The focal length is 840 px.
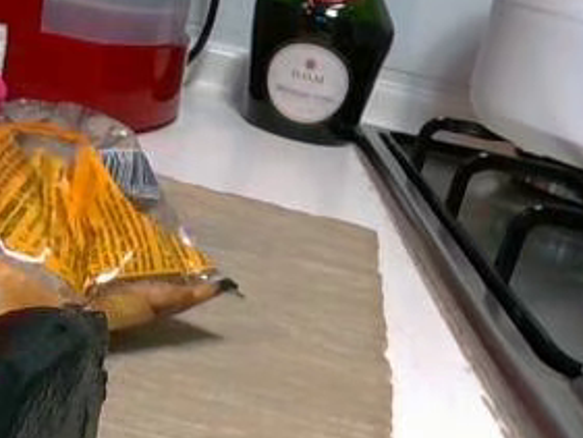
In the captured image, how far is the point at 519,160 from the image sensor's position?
1.635 feet

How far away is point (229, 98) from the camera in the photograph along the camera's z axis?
2.173 feet

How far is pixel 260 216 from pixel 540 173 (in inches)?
7.62

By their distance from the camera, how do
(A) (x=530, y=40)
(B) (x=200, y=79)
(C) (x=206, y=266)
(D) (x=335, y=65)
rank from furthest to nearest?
(B) (x=200, y=79) → (D) (x=335, y=65) → (A) (x=530, y=40) → (C) (x=206, y=266)

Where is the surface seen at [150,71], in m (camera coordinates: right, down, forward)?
(-0.083, -0.086, 0.497)

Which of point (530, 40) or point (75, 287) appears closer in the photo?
point (75, 287)

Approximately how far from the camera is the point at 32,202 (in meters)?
0.228

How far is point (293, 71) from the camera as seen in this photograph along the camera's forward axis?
0.575 m

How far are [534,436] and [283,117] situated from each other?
0.368 meters

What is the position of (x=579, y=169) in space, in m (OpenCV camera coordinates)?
(0.172, -0.029, 0.493)

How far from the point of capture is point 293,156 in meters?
0.545

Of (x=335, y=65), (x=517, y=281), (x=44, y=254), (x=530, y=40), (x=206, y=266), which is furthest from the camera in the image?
(x=335, y=65)

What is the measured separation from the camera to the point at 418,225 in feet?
1.421

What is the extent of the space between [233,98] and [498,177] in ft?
0.737

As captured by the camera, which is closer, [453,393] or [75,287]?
[75,287]

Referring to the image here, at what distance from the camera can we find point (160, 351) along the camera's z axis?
25.0cm

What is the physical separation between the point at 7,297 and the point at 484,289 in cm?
20.3

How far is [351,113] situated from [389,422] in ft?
1.247

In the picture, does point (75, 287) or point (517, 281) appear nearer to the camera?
point (75, 287)

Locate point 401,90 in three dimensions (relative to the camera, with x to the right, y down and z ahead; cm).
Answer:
(9.1, -10.5, 69.3)

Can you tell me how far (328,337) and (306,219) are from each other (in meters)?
0.136

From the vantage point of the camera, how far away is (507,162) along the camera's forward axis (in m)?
0.490

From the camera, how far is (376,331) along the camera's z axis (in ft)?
0.998
